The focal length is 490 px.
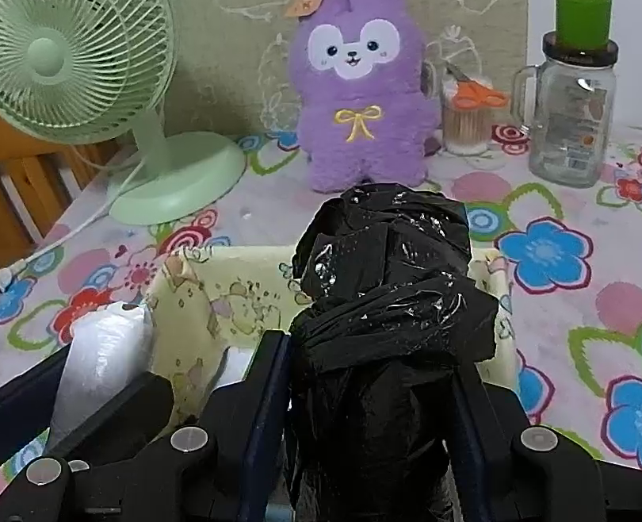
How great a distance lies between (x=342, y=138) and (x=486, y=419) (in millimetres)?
389

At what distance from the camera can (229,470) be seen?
7.7cm

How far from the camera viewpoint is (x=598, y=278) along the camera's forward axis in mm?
341

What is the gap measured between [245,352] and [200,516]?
0.27m

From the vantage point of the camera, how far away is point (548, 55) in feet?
1.21

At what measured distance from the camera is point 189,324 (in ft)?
0.97

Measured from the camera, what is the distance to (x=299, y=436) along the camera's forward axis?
10.7cm

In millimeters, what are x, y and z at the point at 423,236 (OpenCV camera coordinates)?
(26, -6, 121)

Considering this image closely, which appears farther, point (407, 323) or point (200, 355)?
point (200, 355)

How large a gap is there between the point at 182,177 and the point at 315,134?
0.16 m

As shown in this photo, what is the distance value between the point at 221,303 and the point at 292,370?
20.6 cm

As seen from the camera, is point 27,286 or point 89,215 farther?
point 89,215

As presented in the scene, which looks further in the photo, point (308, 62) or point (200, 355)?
point (308, 62)

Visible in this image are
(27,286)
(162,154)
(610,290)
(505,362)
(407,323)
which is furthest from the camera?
(162,154)

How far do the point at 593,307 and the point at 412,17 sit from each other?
0.36 metres

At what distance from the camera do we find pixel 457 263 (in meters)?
0.12

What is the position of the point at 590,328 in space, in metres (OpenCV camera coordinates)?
(0.190, 0.052, 0.308)

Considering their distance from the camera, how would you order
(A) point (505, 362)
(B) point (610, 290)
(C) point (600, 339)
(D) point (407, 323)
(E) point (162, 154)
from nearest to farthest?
(D) point (407, 323), (A) point (505, 362), (C) point (600, 339), (B) point (610, 290), (E) point (162, 154)

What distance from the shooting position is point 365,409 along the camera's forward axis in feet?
0.33

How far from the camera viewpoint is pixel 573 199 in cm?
41.7

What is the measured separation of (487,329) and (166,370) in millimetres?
216

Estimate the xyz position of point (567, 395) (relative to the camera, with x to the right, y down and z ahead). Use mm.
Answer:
(155, 89, 276)

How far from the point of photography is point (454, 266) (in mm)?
117
